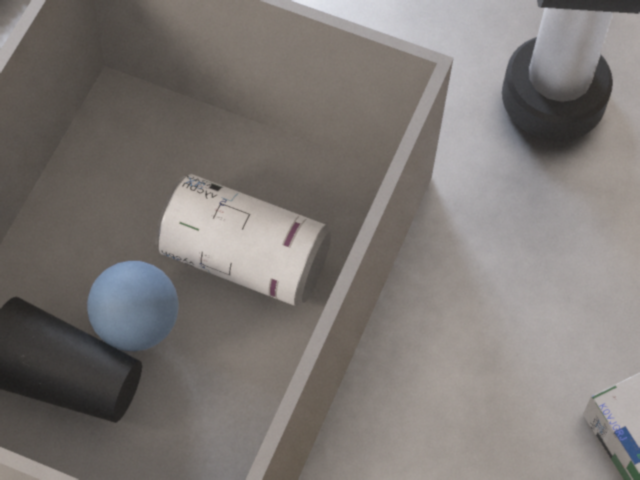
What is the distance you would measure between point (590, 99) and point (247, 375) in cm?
36.2

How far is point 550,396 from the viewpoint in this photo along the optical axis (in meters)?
1.190

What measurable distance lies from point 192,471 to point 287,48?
0.324 meters

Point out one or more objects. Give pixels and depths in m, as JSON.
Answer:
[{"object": "cup", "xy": [63, 363], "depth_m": 1.120}]

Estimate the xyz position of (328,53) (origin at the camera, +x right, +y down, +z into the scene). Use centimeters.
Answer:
(0.6, -13.9, 117.0)

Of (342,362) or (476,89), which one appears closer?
(342,362)

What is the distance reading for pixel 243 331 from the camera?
1.204 meters

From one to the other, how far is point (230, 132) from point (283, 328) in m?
0.183

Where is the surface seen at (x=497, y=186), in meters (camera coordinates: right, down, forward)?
(0.144, -0.044, 1.276)

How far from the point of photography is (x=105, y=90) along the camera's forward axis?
51.38 inches

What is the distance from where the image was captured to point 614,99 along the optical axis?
1320 mm

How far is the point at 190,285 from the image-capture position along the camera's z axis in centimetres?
122.2

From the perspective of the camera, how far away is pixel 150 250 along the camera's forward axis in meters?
1.235

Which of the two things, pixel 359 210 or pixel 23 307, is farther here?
pixel 359 210

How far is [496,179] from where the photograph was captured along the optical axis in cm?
127.9

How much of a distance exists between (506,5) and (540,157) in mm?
155

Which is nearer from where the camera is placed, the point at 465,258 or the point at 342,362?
the point at 342,362

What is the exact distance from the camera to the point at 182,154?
4.193ft
